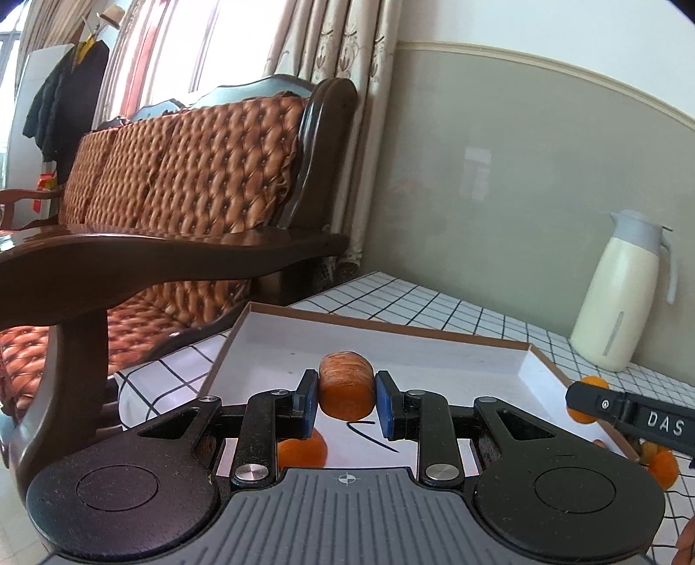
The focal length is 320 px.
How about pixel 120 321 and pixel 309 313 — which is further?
pixel 120 321

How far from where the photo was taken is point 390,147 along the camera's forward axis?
0.658 meters

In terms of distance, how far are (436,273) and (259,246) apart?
0.395 meters

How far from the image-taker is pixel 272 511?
0.049 metres

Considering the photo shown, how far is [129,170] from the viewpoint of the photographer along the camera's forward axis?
0.811m

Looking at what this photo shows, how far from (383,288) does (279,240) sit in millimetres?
217

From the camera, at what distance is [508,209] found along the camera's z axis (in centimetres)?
57.4

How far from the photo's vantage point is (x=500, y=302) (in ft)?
2.027

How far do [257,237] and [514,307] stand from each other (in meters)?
0.513

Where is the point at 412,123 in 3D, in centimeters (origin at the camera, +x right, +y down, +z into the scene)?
(14.3, -38.6, 62.3)

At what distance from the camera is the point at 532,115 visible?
50.0 centimetres

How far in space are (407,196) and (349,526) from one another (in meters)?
0.688

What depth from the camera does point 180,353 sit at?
279mm

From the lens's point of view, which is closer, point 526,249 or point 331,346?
point 331,346

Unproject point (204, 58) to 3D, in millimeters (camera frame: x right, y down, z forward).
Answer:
(-594, -1014, 974)

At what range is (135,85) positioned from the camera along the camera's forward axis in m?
1.175

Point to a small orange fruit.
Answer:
(303,452)
